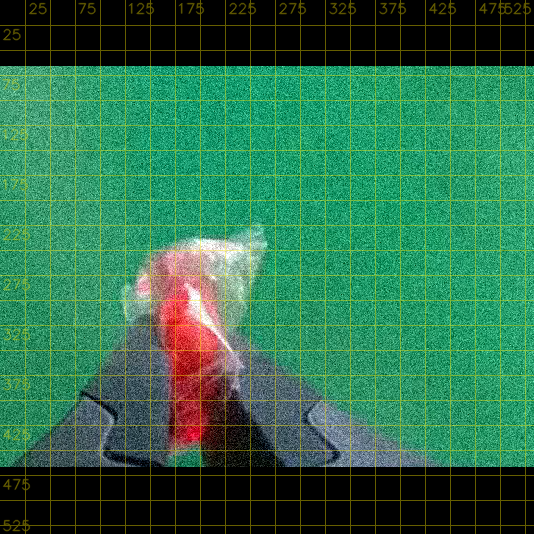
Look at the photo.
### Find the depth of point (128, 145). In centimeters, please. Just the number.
33.9

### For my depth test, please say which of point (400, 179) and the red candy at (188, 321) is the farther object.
point (400, 179)

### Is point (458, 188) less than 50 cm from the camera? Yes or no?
Yes

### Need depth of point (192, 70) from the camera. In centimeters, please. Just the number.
35.2

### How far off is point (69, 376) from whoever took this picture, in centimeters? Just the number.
31.3

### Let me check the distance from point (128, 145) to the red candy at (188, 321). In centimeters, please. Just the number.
25.9

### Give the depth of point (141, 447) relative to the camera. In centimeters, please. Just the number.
6.2

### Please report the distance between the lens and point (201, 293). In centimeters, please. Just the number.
11.1

